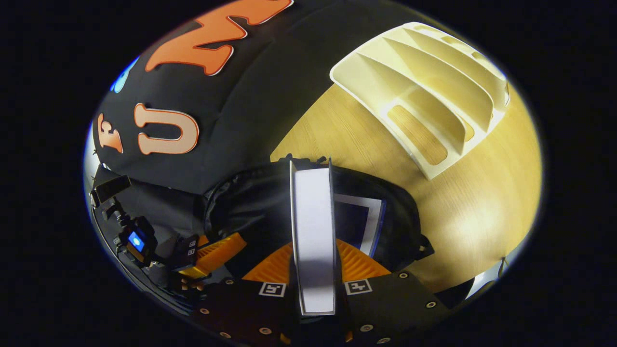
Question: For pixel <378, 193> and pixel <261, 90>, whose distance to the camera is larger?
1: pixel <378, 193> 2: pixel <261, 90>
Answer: 2

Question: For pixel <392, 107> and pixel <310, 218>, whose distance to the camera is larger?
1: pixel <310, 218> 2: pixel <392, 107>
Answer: 2

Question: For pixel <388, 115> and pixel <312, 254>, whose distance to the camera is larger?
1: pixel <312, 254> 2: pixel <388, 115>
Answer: 2

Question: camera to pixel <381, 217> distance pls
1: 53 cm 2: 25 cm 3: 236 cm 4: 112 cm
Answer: 2

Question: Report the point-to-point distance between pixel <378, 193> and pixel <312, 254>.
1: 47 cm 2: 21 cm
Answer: 2

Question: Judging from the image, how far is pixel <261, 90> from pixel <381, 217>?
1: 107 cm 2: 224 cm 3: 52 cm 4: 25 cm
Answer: 3

